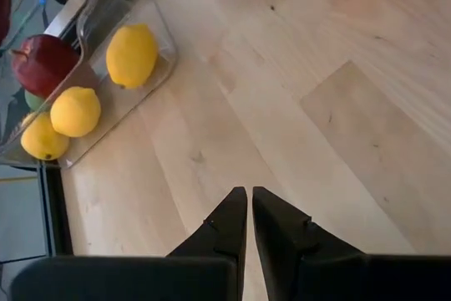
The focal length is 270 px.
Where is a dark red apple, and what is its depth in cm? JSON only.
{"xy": [45, 59], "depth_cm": 29.7}
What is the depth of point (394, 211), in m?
0.162
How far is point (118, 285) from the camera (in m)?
0.035
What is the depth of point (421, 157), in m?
0.162
